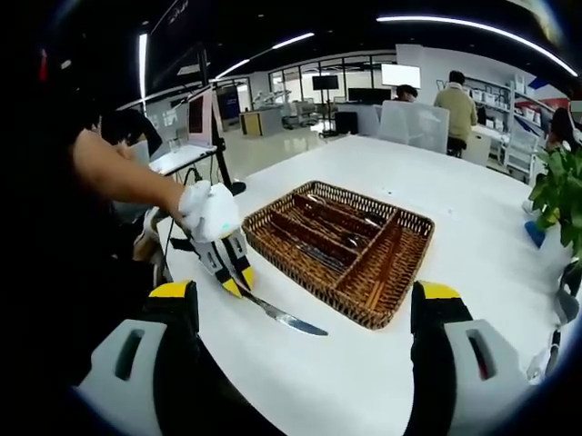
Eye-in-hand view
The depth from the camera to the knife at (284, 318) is 265mm.
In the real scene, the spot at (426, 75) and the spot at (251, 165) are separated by 5103mm, point to point.
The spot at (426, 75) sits 3541mm from the camera.
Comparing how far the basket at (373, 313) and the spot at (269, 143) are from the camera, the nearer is the basket at (373, 313).
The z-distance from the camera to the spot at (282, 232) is 441mm.
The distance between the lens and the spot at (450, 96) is 1409mm.
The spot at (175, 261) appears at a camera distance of 385mm.
